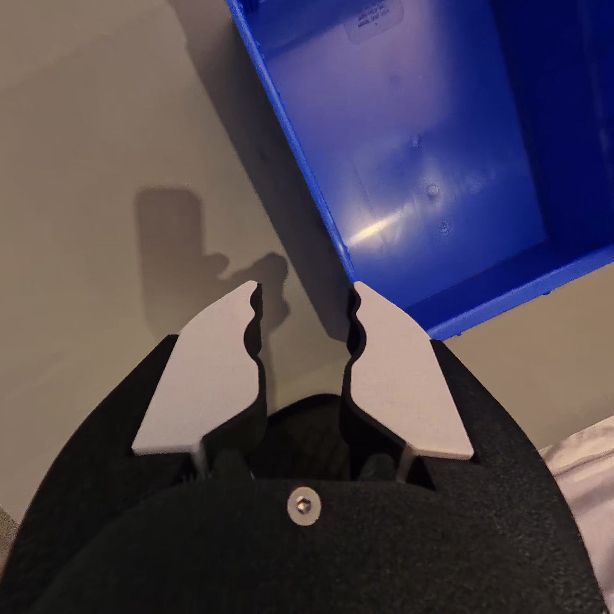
The spot at x=428, y=341 appears at a camera distance of 9.3 cm.
Measured from the camera, the spot at x=132, y=80 is 21.0 cm away.
The distance from the camera to the spot at x=517, y=102 exceeds that to the spot at x=498, y=529 by 18.2 cm.
Straight-line distance, the spot at x=428, y=341 to the spot at x=132, y=80: 27.0 cm.
The spot at x=207, y=159 has a depth from the camera of 22.8 cm.
The distance from the spot at x=27, y=399 to the spot at x=517, y=102 is 49.7 cm.
